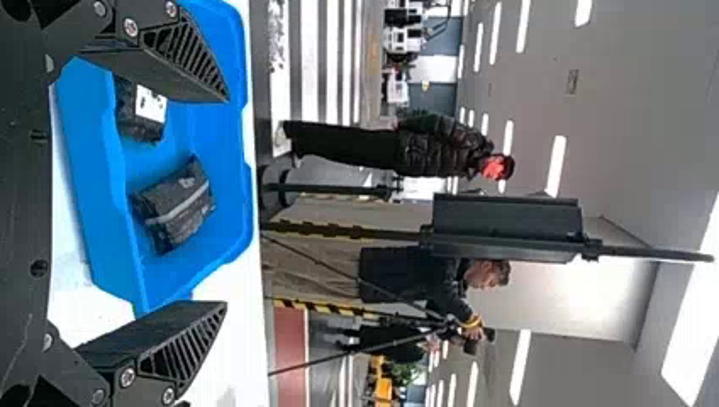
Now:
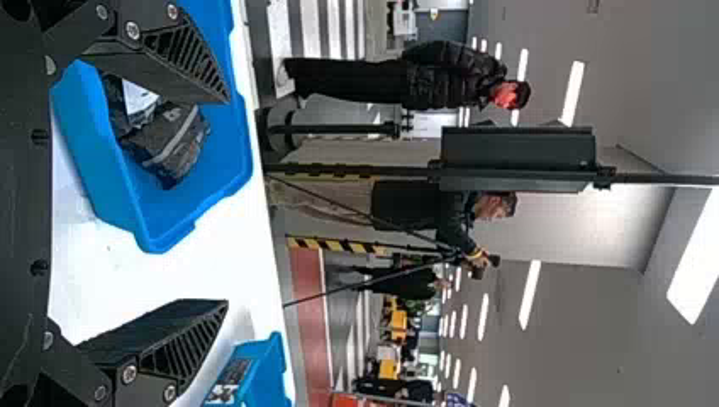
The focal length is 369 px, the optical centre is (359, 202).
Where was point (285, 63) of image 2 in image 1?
[284, 125]
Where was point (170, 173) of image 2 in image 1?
[169, 237]
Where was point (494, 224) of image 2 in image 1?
[486, 293]
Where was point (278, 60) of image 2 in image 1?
[278, 122]
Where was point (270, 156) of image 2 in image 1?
[263, 214]
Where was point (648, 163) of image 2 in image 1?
[633, 237]
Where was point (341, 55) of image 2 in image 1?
[337, 120]
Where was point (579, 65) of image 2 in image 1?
[560, 139]
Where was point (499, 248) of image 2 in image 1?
[491, 317]
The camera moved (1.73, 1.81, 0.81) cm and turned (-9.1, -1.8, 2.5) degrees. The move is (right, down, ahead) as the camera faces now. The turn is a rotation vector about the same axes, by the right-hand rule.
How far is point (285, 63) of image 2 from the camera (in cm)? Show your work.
Match in image 1: (284, 125)
Lens distortion: small
With the camera's turn undone = (284, 125) rotated by (9.1, 1.8, -2.5) degrees = (288, 65)
Disparity in x = 288 - 285 = 3 px, too small to triangulate
Estimated depth ≈ 284.4 cm
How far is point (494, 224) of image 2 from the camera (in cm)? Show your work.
Match in image 1: (486, 293)
Lens distortion: small
With the camera's turn undone = (486, 293) rotated by (9.1, 1.8, -2.5) degrees = (498, 228)
Disparity in x = 498 - 494 = 4 px, too small to triangulate
Estimated depth ≈ 274.2 cm
